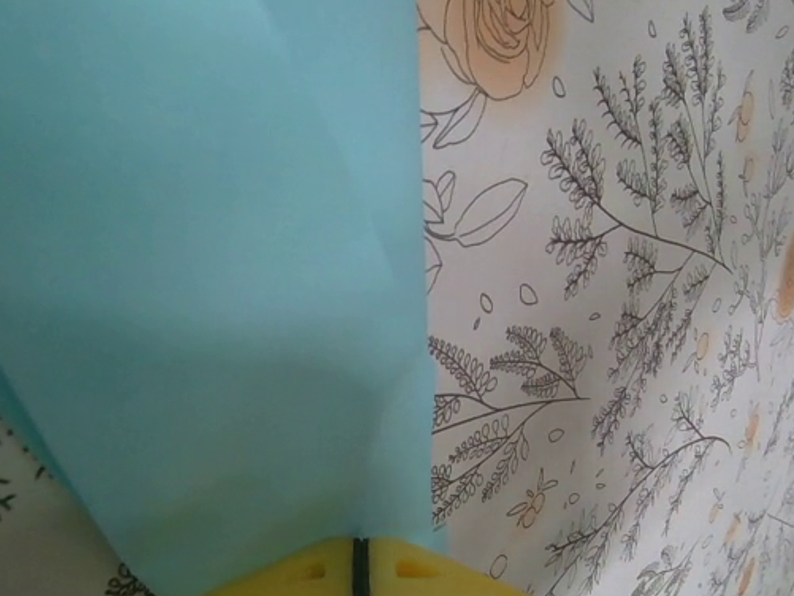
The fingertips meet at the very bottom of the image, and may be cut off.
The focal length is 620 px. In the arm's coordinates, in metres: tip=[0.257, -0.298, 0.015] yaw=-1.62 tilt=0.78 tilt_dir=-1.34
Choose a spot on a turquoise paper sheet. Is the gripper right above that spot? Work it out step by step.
Turquoise paper sheet: at (184, 246)
Going straight down, the gripper lands at: (350, 562)
Gap right in the picture ≈ -0.025 m
Gap up in the picture ≈ 0.051 m
Picture right, in the arm's axes = (cos(yaw), sin(yaw)) = (cos(-1.62), sin(-1.62)) = (-0.049, -0.999)
Picture up, in the arm's axes = (-sin(yaw), cos(yaw)) = (0.999, -0.049)
Move = gap right · picture right + gap up · picture up = -0.025 · (-0.049, -0.999) + 0.051 · (0.999, -0.049) = (0.052, 0.022) m
Target = tip + move = (0.257, -0.298) + (0.052, 0.022) = (0.309, -0.276) m
Distance to move = √(0.052² + 0.022²) = 0.056 m
Lined up (within 0.02 m)? 0.056 ≥ 0.02, so no
